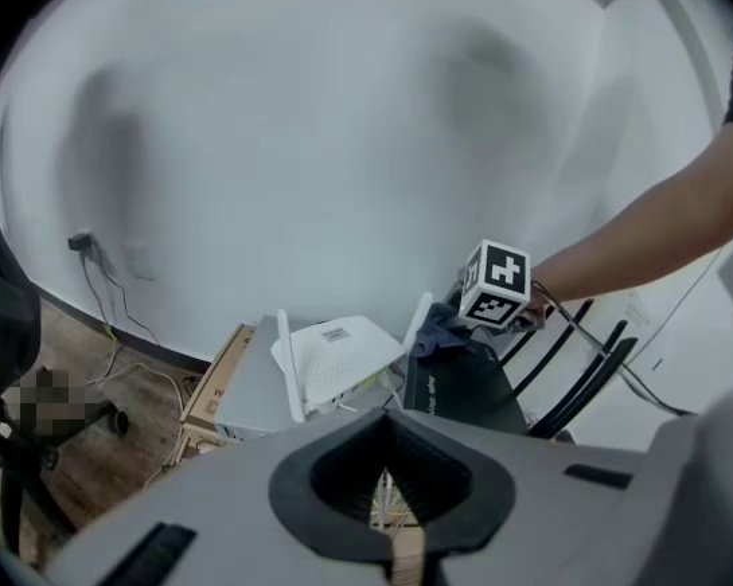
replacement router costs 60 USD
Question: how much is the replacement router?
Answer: The replacement router costs 60 USD.

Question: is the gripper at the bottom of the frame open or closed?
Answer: can't tell for sure

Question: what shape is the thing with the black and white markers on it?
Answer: a cube

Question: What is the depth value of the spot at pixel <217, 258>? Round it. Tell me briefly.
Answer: Looks like 37 cm.

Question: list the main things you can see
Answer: two routers, marker cube, cloth, cardboard box, cables, an arm, wall outlet

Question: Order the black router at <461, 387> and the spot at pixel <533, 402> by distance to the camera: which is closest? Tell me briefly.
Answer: It looks like the black router at <461, 387> is nearer.

